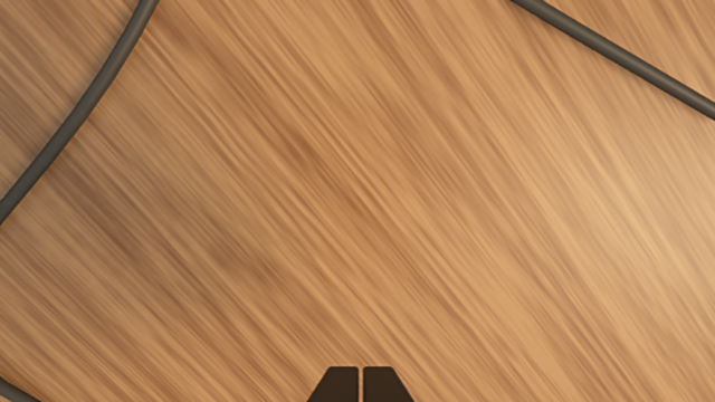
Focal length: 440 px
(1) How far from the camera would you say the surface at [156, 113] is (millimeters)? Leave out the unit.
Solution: 131
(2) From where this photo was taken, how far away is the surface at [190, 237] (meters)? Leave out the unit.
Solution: 0.141
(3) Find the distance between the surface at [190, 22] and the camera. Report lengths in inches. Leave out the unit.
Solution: 4.9
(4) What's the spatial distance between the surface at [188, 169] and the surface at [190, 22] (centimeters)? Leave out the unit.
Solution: 4.2
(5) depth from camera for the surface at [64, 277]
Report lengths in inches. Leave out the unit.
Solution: 5.6
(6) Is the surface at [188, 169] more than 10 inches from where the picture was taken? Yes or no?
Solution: no
